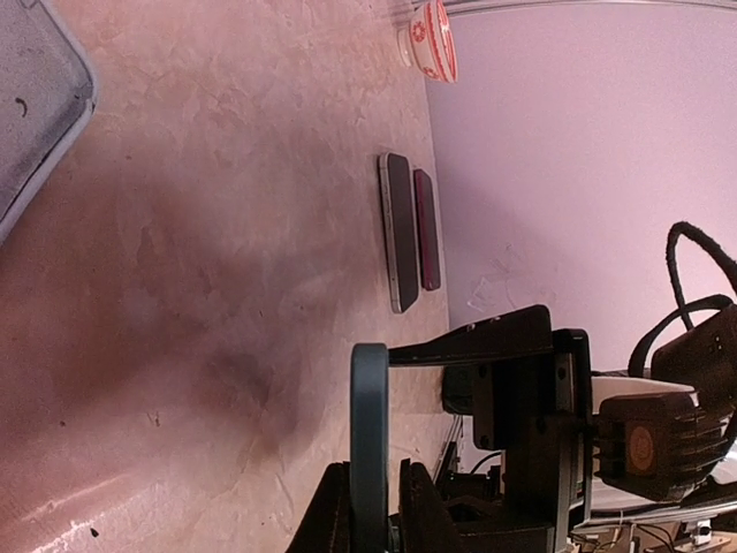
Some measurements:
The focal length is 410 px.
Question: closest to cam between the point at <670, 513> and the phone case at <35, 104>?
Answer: the phone case at <35, 104>

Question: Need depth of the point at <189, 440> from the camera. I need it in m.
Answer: approximately 0.132m

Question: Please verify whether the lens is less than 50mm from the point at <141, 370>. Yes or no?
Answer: no

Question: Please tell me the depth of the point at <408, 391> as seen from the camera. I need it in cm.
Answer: approximately 40.5cm

